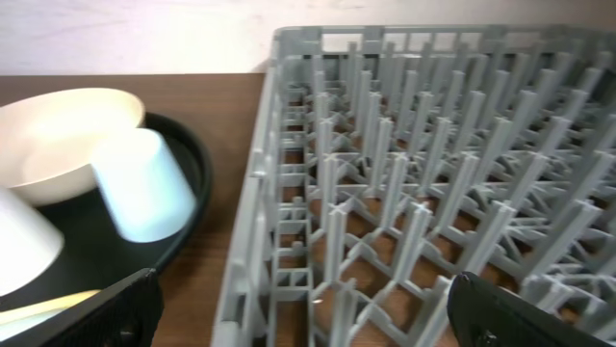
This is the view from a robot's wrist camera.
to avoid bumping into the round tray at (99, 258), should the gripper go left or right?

right

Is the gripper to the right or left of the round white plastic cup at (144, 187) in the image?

right

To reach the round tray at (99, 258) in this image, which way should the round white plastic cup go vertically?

down

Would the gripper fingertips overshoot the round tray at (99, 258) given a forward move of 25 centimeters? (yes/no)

yes

